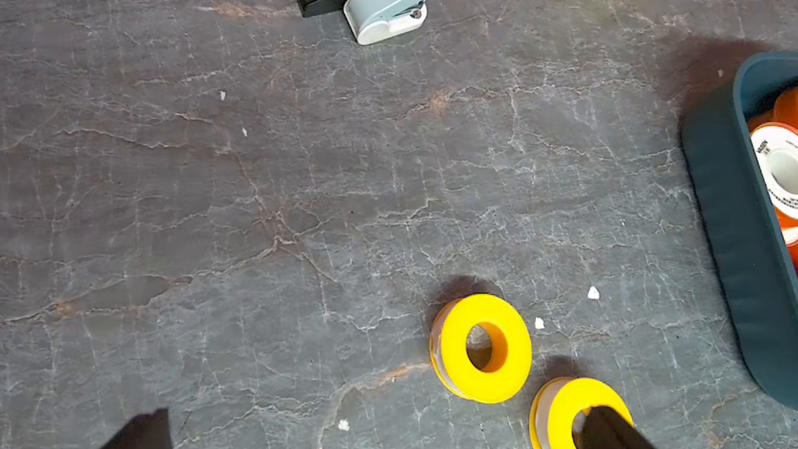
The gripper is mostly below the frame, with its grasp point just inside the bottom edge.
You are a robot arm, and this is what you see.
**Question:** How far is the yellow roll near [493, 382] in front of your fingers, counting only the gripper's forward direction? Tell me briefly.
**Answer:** It's 14.1 cm.

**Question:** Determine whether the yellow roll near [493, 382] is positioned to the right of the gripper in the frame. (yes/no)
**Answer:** Yes

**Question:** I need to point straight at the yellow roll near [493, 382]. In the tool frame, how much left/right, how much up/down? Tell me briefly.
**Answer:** Shift 7.1 cm to the right and 15.6 cm down.

